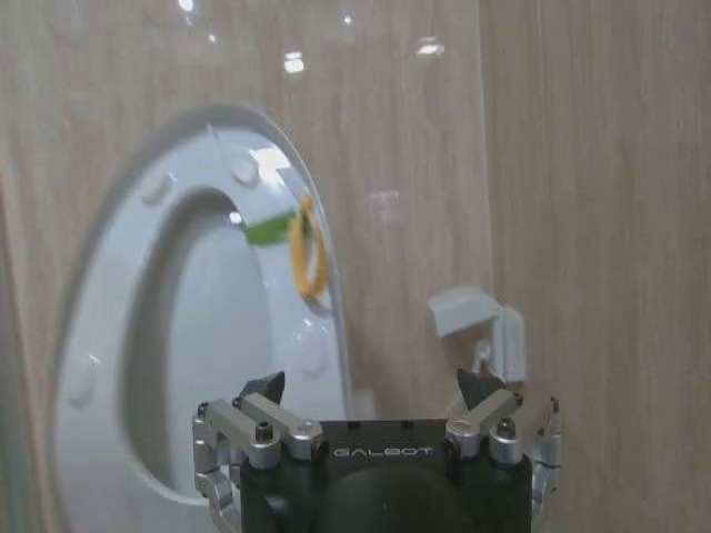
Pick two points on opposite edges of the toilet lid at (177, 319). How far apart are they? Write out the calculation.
Real size ≈ 35.3 cm
Opposite edges: (67, 319), (342, 319)
Size in the image = 342 − 67 = 275 px
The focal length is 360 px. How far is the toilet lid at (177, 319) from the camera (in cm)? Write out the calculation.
Distance from the camera = focal length × real size ÷ size in the image = 360 × 35.3 ÷ 275 = 46.2 cm
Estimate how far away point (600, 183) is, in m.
0.393
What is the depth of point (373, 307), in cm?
76.3
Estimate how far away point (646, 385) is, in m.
0.341
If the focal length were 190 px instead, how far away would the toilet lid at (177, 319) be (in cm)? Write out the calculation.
Distance from the camera = focal length × real size ÷ size in the image = 190 × 35.3 ÷ 275 = 24.4 cm
